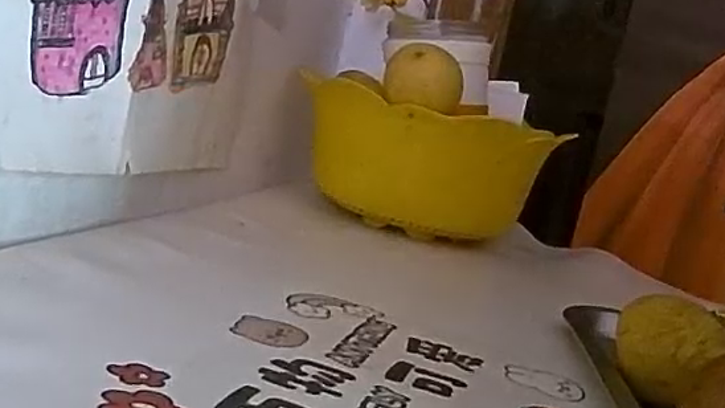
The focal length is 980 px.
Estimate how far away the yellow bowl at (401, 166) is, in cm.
72.7
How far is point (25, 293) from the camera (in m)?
0.391
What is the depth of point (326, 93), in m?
0.699
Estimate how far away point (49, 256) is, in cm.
45.0
